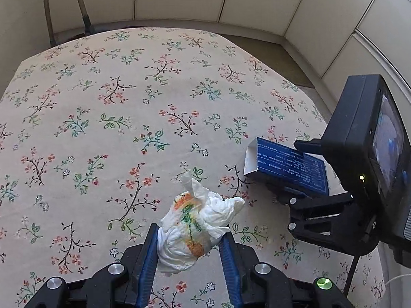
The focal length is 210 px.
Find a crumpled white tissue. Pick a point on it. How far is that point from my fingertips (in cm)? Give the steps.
Where the fingertips would meet: at (190, 233), depth ≈ 13.1 cm
Crumpled white tissue: at (196, 228), depth ≈ 10.4 cm
Ahead = object depth - fingertip depth = 10.4 - 13.1 = -2.7 cm
Right of the fingertips ≈ 0.3 cm
Down from the fingertips ≈ -1.0 cm
Total distance = sqrt(ahead^2 + right^2 + down^2) = sqrt((-2.7)^2 + 0.3^2 + (-1.0)^2) = 2.9 cm
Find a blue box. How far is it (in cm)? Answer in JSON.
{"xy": [288, 168], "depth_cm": 21.5}
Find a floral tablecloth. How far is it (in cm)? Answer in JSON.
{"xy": [89, 120], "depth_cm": 24.5}
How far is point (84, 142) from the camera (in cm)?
23.3
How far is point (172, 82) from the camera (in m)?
0.291
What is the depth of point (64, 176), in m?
0.211
